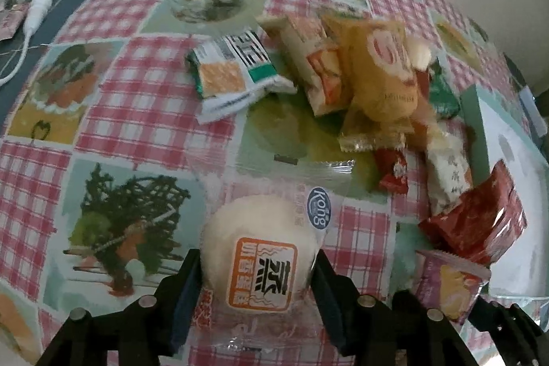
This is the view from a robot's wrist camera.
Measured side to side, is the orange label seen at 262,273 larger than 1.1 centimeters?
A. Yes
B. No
A
